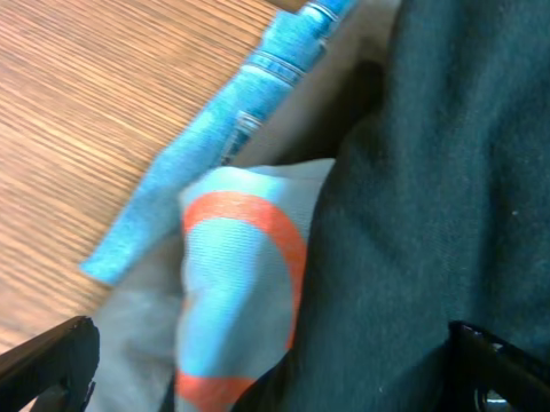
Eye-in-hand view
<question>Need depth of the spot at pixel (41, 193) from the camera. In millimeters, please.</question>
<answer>230 millimeters</answer>
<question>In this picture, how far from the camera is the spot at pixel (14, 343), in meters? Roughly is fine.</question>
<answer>0.21 meters</answer>
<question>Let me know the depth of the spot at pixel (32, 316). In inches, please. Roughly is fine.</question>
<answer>8 inches</answer>
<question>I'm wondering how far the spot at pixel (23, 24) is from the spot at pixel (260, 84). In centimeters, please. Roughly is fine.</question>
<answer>18 centimeters</answer>
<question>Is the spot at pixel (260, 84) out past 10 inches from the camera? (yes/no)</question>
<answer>no</answer>
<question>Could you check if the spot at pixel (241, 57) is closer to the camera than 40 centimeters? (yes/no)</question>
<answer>yes</answer>
